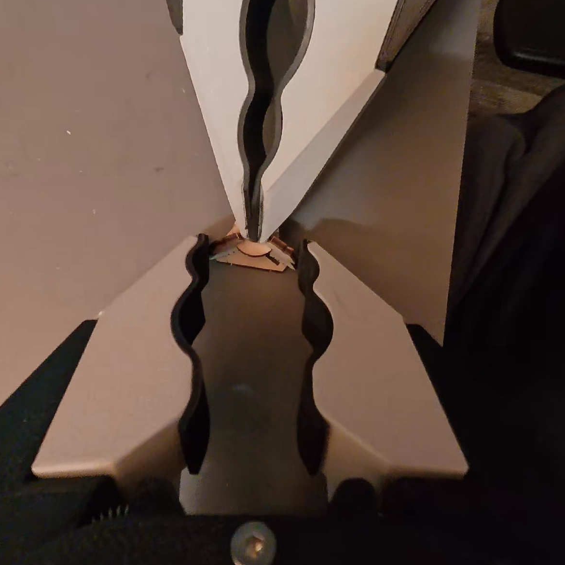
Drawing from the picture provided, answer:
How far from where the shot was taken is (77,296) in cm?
14.1

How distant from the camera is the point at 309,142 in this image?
110 millimetres

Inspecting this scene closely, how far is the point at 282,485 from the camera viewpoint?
137 mm

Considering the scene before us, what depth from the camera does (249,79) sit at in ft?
0.356

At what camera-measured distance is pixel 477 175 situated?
0.863 ft

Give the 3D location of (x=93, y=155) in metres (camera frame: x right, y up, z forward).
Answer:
(-0.077, 0.052, 0.154)

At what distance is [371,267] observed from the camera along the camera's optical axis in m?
0.161

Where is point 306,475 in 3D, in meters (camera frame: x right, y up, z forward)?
(0.008, -0.068, 0.139)

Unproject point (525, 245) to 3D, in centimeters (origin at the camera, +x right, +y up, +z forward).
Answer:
(11.7, 1.8, 19.5)

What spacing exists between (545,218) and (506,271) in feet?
0.113

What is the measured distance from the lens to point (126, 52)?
167 millimetres

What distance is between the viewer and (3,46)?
0.159 meters

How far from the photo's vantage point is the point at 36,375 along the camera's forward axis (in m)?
0.077
